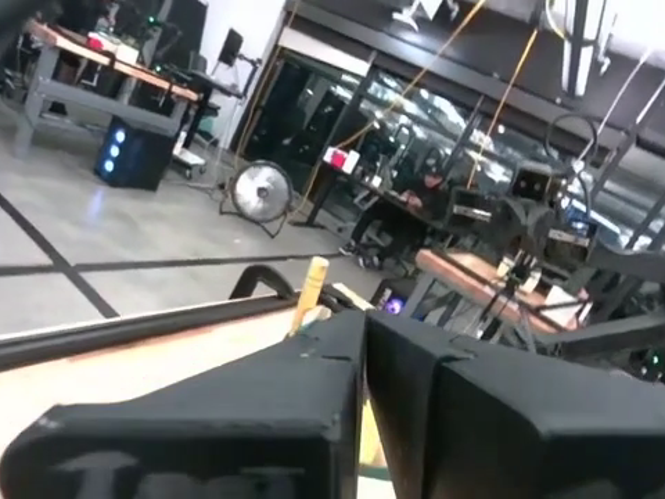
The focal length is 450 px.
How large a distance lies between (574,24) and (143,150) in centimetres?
293.2

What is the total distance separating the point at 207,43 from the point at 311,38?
4.974 ft

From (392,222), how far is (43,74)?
3.320 m

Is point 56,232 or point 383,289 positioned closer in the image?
point 56,232

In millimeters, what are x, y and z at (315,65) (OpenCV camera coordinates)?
(-216, -2253, 5518)

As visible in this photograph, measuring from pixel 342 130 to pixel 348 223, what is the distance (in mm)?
1137

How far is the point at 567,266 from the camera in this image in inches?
23.68

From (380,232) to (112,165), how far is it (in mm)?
2777

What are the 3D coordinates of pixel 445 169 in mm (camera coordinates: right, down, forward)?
(1268, -897, 5096)

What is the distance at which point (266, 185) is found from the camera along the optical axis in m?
3.956

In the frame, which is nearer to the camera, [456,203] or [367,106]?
[456,203]

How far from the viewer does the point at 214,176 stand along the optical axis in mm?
4897

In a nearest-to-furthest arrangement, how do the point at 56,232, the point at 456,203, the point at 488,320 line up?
the point at 456,203 → the point at 488,320 → the point at 56,232

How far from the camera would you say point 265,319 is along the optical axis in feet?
2.313

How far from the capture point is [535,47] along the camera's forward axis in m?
4.782

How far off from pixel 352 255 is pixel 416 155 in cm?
140.0

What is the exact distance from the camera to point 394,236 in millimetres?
4824

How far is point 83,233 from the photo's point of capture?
7.865 ft

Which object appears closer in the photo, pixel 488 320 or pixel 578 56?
pixel 488 320

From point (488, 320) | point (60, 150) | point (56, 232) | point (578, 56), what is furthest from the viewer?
point (60, 150)

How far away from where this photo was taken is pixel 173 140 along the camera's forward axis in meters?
3.481

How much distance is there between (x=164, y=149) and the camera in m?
3.427

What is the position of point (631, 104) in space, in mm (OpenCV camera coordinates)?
(2875, -1395, 4363)
